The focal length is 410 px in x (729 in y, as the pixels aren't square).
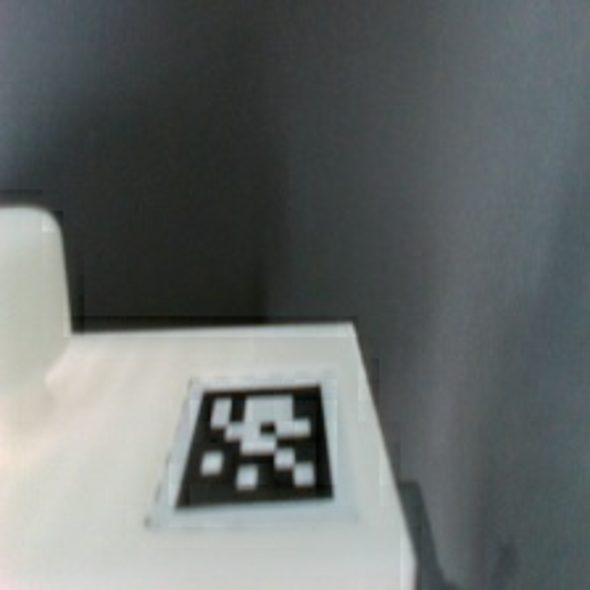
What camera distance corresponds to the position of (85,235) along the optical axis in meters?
0.102

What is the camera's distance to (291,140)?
0.337 feet

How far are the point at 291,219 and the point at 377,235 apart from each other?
23mm

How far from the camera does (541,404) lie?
0.119m

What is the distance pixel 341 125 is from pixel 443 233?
3.2 cm

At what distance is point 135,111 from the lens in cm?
9.9

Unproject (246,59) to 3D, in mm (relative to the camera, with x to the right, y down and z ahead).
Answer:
(-13, -31, 99)

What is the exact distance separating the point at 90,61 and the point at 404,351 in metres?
0.088

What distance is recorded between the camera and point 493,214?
11.0 cm

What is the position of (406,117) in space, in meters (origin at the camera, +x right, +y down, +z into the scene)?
(0.027, -0.024, 0.104)

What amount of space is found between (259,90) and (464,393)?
0.239 ft

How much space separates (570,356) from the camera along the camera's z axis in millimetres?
118

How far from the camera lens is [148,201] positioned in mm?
102

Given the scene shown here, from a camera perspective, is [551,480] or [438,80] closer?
[438,80]

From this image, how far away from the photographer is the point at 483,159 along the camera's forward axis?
10.7 cm
